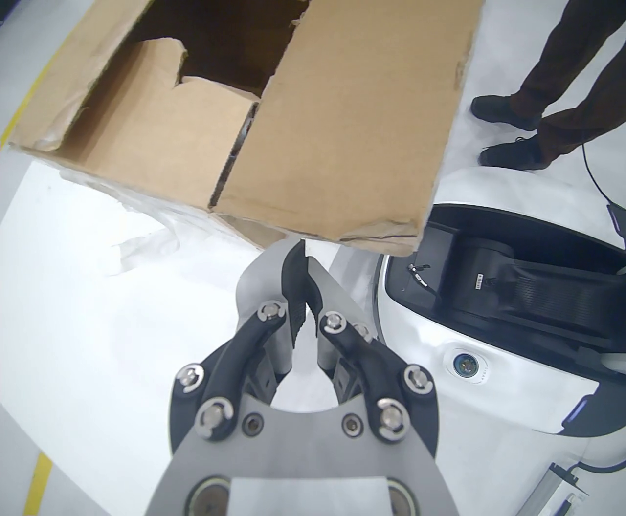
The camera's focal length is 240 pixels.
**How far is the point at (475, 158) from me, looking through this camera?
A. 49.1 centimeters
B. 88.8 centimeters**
B

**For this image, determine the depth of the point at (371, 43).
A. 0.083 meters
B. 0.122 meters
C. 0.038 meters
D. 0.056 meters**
B

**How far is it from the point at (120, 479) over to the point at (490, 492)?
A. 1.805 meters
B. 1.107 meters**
B

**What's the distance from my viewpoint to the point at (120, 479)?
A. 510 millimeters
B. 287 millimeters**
B

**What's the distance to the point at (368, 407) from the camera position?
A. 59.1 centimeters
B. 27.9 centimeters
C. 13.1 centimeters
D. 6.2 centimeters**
D

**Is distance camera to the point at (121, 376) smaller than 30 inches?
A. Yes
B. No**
A

